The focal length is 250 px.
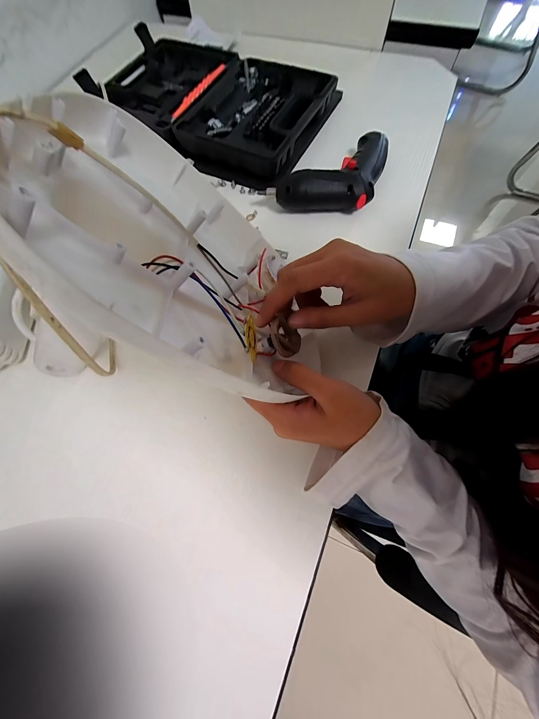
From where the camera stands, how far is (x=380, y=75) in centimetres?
46.1

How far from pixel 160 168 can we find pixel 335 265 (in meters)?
0.168

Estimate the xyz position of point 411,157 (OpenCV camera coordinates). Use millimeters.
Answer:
(359, -510, 634)

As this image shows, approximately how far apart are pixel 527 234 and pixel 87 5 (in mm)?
866

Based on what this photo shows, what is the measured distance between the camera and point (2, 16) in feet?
1.290

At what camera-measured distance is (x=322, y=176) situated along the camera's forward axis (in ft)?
0.997

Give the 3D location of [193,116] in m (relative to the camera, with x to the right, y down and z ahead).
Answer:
(-0.109, -0.348, 0.360)

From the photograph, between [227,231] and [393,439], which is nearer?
[393,439]

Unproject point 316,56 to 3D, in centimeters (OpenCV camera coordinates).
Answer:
(9.4, -61.0, 50.6)

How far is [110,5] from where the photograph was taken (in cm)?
51.7

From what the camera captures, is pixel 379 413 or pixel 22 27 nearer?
pixel 379 413

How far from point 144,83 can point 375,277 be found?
524mm

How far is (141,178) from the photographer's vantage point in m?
0.209

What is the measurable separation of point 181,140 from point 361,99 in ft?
1.282

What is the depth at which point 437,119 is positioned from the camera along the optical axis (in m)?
0.553

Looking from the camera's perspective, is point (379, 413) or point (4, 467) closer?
point (379, 413)

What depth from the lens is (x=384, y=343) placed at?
0.240 metres

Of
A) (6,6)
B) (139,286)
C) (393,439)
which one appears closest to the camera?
(139,286)

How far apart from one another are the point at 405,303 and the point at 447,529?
0.176 m

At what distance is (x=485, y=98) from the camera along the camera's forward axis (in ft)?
5.399

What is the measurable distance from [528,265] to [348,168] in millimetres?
220

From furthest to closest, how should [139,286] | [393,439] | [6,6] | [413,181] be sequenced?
[413,181] → [6,6] → [393,439] → [139,286]

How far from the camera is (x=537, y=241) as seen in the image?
232 millimetres
